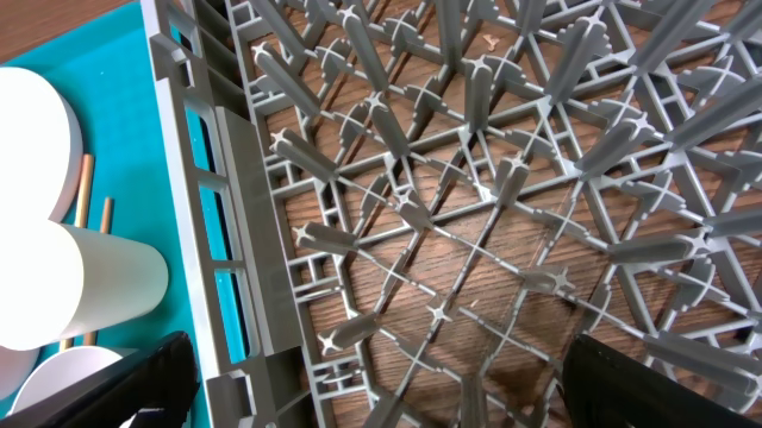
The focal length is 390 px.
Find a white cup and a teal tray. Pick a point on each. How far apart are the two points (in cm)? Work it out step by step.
White cup: at (86, 277), depth: about 22.3 cm
Teal tray: at (93, 63), depth: about 36.3 cm
Gap across the image: about 20.5 cm
Depth gap = 36.3 - 22.3 = 14.0 cm
Distance = sqrt(gap across the image^2 + depth gap^2) = sqrt(20.5^2 + 14.0^2) = 24.8 cm
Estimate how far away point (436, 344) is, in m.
0.25
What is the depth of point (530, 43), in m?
0.25
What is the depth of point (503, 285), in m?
0.24
